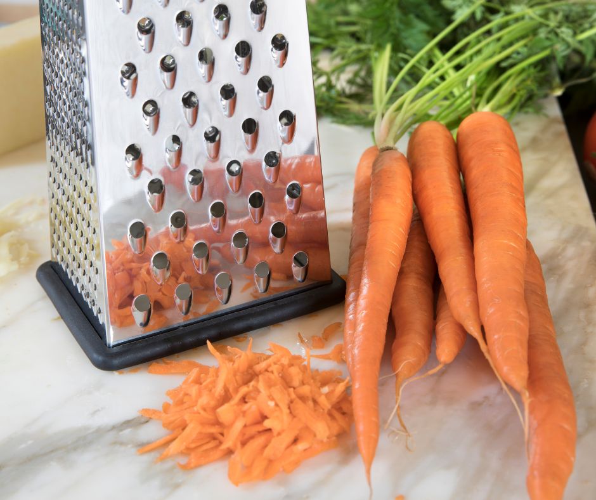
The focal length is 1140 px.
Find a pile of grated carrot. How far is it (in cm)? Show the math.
Position in the image: (250, 411)
Edges: (144, 415), (349, 407)
Apparent size = √((349 − 144)² + (415 − 407)²) = 205 px
Physical size ≈ 8.5 cm
Distance from the camera = focal length × physical size / apparent size = 1140 × 8.5 / 205 = 47.3 cm
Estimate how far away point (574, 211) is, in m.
0.65
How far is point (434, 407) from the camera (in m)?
0.49
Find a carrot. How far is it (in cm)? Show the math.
Position in the image: (378, 291)
Edges: (368, 479), (393, 149)
Apparent size = √((393 − 368)² + (479 − 149)²) = 331 px
Physical size ≈ 15.3 cm
Distance from the camera = focal length × physical size / apparent size = 1140 × 15.3 / 331 = 52.7 cm
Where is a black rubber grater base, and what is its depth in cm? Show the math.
Position in the image: (178, 334)
Edges: (66, 324), (343, 299)
Apparent size = √((343 − 66)² + (324 − 299)²) = 278 px
Physical size ≈ 13.0 cm
Distance from the camera = focal length × physical size / apparent size = 1140 × 13.0 / 278 = 53.3 cm
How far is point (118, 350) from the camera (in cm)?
51.5
